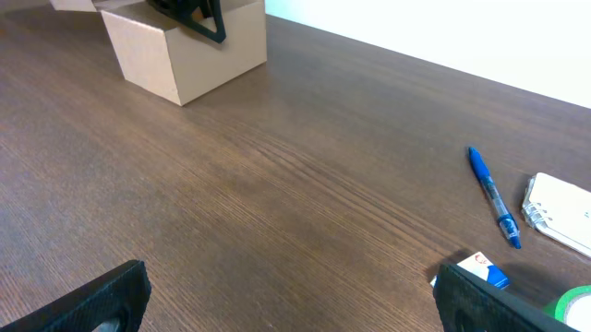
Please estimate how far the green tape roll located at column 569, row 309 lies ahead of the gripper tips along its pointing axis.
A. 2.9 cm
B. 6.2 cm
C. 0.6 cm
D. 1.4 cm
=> B.
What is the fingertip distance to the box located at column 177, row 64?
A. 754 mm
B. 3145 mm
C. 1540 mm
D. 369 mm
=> D.
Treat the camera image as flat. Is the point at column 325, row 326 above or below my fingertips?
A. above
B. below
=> B.
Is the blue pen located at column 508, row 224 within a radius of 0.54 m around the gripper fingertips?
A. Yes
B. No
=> A.
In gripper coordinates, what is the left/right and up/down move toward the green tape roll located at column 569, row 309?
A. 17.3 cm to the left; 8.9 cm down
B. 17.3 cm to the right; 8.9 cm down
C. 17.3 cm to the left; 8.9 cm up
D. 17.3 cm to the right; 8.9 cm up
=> B.
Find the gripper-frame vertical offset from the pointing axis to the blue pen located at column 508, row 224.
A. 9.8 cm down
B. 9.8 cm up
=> A.
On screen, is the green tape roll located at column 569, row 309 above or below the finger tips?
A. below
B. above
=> A.
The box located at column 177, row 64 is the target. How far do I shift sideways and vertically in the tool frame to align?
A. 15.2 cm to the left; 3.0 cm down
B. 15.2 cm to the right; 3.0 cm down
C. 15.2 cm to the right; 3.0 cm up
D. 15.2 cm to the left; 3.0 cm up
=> D.
